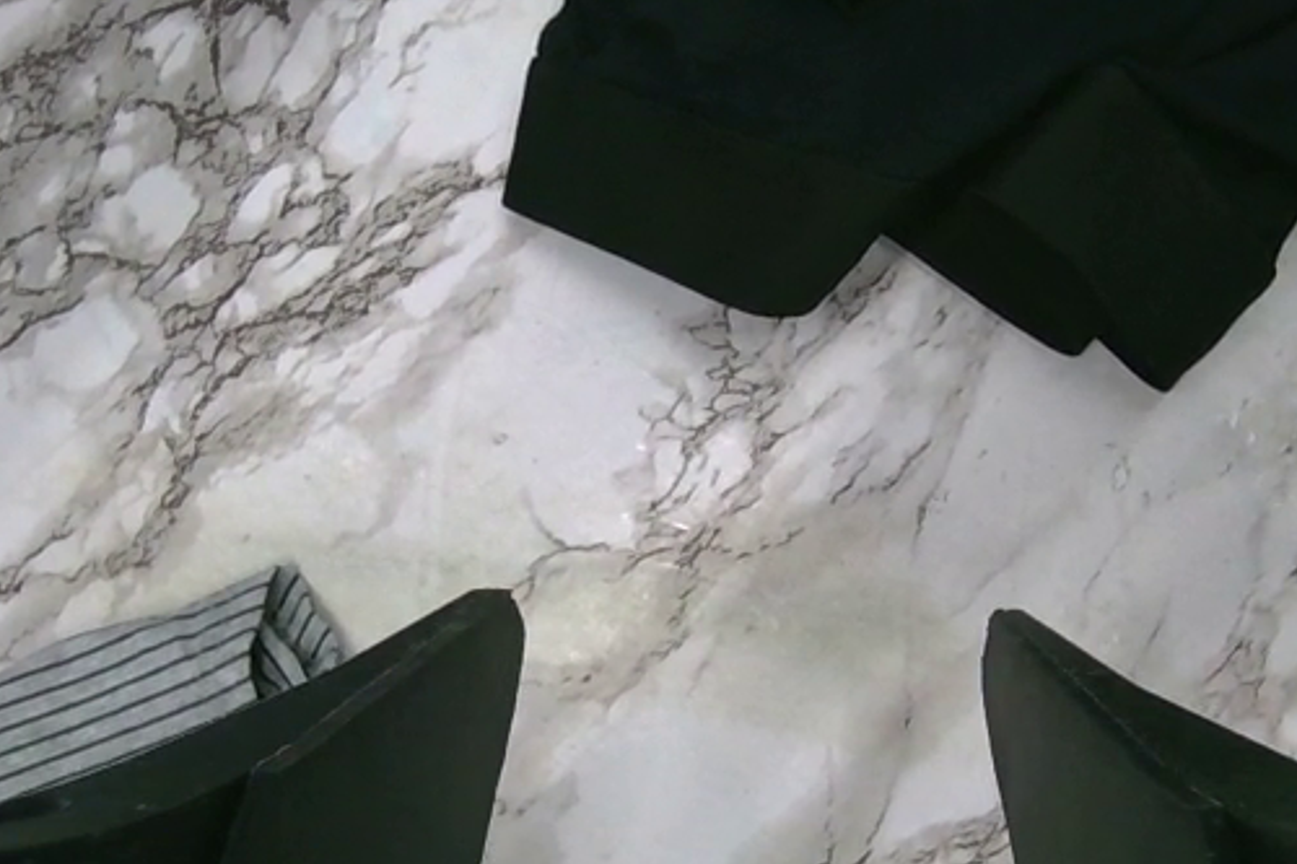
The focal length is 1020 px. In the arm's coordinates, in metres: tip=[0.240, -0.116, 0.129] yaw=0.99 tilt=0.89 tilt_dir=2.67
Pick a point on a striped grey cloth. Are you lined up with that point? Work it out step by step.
Striped grey cloth: at (128, 688)
Spot straight below the gripper: (809, 581)
Error right in the image ≈ -0.182 m
Error up in the image ≈ -0.029 m
Image right, in the arm's axes = (cos(yaw), sin(yaw)) = (cos(0.99), sin(0.99)) = (0.549, 0.836)
Image up, in the arm's axes = (-sin(yaw), cos(yaw)) = (-0.836, 0.549)
Move = error right × image right + error up × image up = -0.182 × (0.549, 0.836) + (-0.029) × (-0.836, 0.549) = (-0.076, -0.168) m
Target = tip + move = (0.240, -0.116) + (-0.076, -0.168) = (0.164, -0.284) m
Distance to move = √((-0.076)² + (-0.168)²) = 0.184 m
Lined up (within 0.02 m)? 0.184 ≥ 0.02, so no
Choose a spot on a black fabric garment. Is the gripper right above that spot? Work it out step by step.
Black fabric garment: at (1085, 86)
Spot straight below the gripper: (809, 581)
Error right in the image ≈ 0.064 m
Error up in the image ≈ 0.109 m
Image right, in the arm's axes = (cos(yaw), sin(yaw)) = (cos(0.99), sin(0.99)) = (0.549, 0.836)
Image up, in the arm's axes = (-sin(yaw), cos(yaw)) = (-0.836, 0.549)
Move = error right × image right + error up × image up = 0.064 × (0.549, 0.836) + 0.109 × (-0.836, 0.549) = (-0.056, 0.113) m
Target = tip + move = (0.240, -0.116) + (-0.056, 0.113) = (0.184, -0.003) m
Distance to move = √((-0.056)² + 0.113²) = 0.126 m
Lined up (within 0.02 m)? 0.126 ≥ 0.02, so no
